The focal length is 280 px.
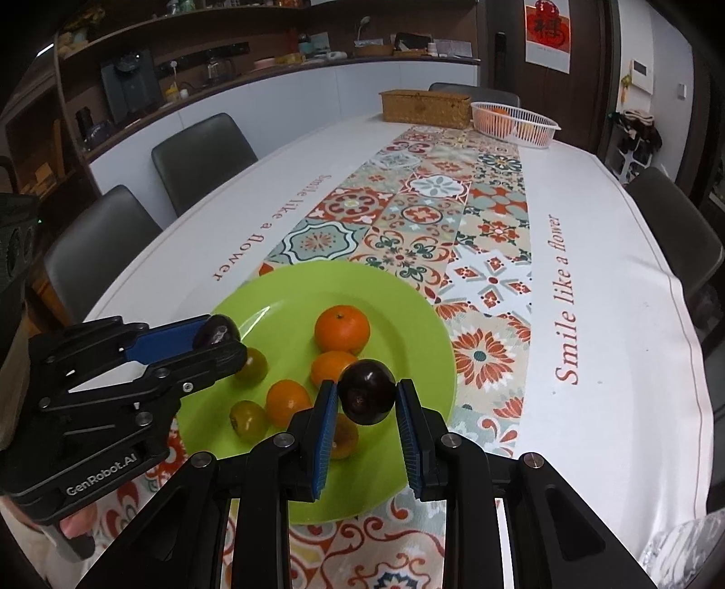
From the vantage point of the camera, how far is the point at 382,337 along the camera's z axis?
21.8 centimetres

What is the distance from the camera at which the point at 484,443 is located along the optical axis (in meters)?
0.16

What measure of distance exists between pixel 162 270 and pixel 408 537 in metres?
0.44

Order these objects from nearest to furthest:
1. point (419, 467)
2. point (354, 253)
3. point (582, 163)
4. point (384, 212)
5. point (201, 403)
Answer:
point (419, 467) → point (201, 403) → point (354, 253) → point (384, 212) → point (582, 163)

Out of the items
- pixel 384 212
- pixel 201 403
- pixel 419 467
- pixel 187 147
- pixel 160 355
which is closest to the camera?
pixel 419 467

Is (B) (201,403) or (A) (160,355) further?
(B) (201,403)

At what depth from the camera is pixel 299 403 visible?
16.8 cm

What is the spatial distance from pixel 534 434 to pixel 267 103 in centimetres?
147.7

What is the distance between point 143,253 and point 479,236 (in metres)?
0.54

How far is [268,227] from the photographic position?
358 mm

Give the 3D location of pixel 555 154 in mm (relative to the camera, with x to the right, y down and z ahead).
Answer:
(496, -414, 523)

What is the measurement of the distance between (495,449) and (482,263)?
18.7 centimetres

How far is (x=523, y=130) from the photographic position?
0.53 meters

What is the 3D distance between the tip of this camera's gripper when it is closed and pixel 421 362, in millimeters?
73

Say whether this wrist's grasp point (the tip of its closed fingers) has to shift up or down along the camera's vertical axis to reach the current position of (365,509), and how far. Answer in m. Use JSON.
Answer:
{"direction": "down", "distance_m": 0.075}

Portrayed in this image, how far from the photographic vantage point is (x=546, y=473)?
5.5cm

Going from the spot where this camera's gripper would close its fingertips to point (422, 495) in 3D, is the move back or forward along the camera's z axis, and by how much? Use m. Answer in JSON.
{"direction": "back", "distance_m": 0.065}

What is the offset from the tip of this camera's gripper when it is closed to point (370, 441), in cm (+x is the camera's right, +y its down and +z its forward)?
(0.1, 4.6, 3.7)

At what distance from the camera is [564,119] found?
1262 millimetres

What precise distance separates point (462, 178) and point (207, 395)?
459 mm

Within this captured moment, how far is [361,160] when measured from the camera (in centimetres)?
48.6

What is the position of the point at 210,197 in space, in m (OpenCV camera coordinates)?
(-0.318, -0.233, 0.471)

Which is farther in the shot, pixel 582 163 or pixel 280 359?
pixel 582 163

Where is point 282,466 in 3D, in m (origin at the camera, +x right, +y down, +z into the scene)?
(-0.024, 0.044, 0.068)

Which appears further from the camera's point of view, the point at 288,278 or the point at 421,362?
the point at 288,278

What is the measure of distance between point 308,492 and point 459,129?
0.84 m

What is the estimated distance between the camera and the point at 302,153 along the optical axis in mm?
558
